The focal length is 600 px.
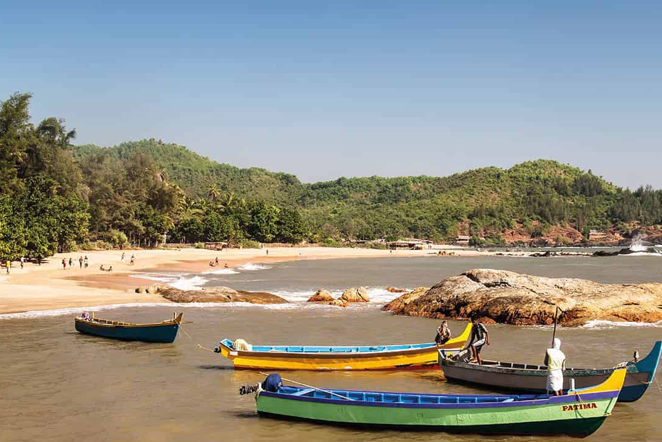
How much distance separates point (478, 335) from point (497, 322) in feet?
34.9

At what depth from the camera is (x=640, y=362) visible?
15.2 metres

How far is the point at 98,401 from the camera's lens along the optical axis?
16.0 m

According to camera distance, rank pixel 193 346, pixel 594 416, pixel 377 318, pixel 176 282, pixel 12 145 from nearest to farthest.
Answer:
pixel 594 416 < pixel 193 346 < pixel 377 318 < pixel 176 282 < pixel 12 145

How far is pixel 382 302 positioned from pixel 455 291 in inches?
274

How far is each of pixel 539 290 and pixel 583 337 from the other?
4497mm

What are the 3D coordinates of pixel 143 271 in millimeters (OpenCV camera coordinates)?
(-19592, 5308, 62540)

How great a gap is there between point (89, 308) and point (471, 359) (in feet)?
73.7

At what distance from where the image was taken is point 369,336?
25.7 meters

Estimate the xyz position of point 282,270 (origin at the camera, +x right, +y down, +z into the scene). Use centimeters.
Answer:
(-613, 623, 7539)

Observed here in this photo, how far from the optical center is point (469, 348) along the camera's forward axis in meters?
17.9

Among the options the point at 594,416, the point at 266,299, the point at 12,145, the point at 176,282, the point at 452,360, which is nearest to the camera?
the point at 594,416

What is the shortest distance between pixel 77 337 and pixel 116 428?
39.6ft

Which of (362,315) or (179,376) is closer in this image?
(179,376)

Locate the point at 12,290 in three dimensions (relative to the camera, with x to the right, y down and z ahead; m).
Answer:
(-19.65, 4.27, 36.87)

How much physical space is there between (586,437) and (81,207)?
7207cm

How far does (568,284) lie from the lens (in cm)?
3010

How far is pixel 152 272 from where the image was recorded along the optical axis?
6220cm

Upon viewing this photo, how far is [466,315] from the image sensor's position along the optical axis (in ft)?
95.1

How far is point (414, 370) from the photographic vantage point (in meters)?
19.6

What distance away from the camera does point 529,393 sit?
16180mm

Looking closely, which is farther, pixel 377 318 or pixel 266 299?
pixel 266 299
